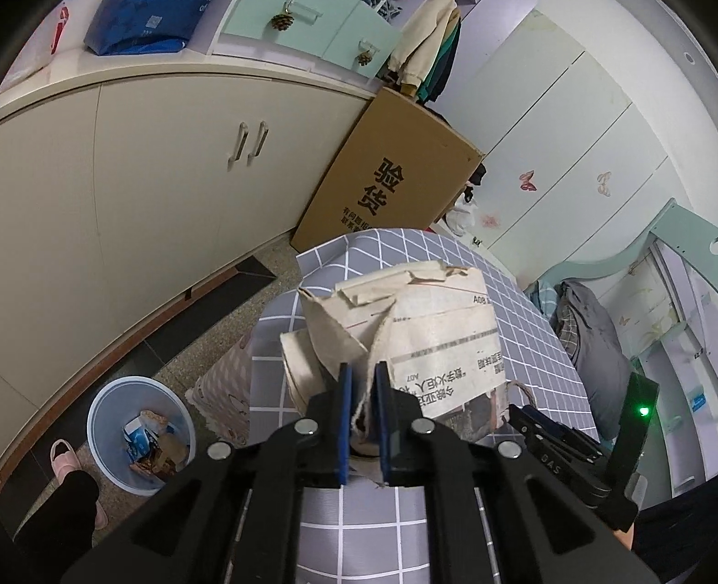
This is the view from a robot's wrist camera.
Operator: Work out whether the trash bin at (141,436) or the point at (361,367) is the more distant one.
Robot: the trash bin at (141,436)
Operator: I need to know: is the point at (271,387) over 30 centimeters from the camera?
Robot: no
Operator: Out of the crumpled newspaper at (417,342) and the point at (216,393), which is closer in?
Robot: the crumpled newspaper at (417,342)
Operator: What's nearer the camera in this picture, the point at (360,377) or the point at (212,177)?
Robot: the point at (360,377)
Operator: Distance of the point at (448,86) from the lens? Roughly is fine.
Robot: 121 centimeters
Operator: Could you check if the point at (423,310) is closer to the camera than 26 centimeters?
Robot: yes
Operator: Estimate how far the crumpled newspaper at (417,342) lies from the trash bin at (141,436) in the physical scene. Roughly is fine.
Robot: 77 centimeters
